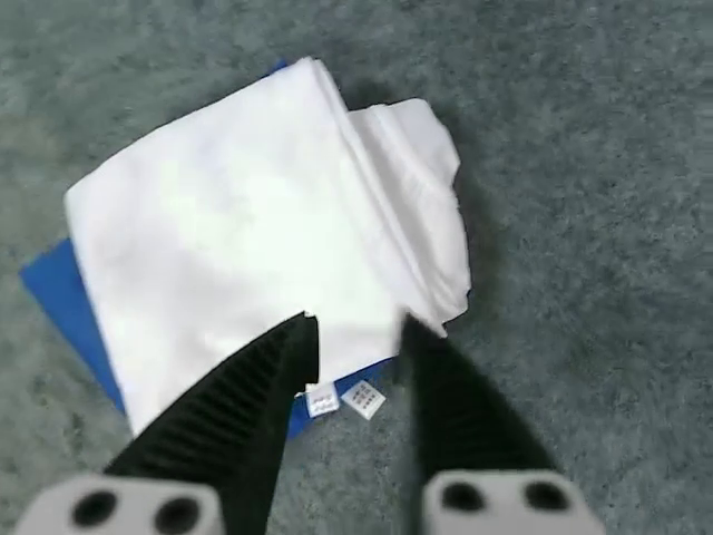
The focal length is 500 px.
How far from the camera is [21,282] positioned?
10.80 inches

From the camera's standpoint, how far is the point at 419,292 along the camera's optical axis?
0.760ft

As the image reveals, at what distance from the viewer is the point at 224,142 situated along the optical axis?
9.52 inches

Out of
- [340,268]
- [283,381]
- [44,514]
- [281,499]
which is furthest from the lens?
[281,499]

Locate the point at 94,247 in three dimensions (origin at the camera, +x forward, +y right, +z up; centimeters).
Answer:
(24.7, -12.5, 0.7)

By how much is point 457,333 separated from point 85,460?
21.3cm

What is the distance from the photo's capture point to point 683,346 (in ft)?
0.874

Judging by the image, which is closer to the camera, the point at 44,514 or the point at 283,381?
the point at 44,514

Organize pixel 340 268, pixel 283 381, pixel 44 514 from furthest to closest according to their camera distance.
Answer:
pixel 340 268 > pixel 283 381 > pixel 44 514

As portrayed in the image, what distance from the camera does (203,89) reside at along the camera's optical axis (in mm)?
270

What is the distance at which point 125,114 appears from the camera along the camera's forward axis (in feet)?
0.890

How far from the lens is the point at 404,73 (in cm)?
26.8

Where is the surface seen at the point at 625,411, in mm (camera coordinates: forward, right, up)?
(268, 145, -79)

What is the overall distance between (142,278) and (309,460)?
0.129m

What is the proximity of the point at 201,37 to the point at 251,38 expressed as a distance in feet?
0.088

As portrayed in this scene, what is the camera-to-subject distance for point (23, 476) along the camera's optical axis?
277 mm

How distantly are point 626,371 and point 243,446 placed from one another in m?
0.244

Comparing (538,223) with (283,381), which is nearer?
(283,381)

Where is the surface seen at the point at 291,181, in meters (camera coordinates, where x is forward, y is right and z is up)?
(0.237, -0.028, 0.038)

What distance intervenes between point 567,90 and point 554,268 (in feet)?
0.304

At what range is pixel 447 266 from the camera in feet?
0.791

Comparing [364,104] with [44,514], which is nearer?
[44,514]

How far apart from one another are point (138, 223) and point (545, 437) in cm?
23.6
